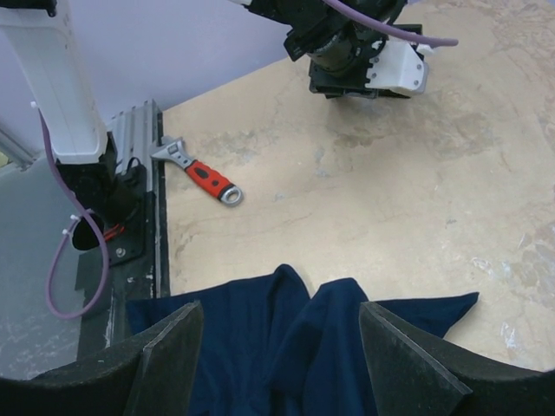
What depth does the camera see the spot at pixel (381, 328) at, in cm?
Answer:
I'd estimate 11.0 cm.
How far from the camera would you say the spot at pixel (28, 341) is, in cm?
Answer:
The camera is 53.4 cm from the spot at pixel (28, 341).
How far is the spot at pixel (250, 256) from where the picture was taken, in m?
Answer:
Roughly 0.506 m.
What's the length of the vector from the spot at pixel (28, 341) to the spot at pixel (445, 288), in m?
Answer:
That's roughly 0.560 m.
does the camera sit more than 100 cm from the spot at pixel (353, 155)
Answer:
no
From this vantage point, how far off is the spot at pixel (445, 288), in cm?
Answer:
Roughly 40.0 cm.
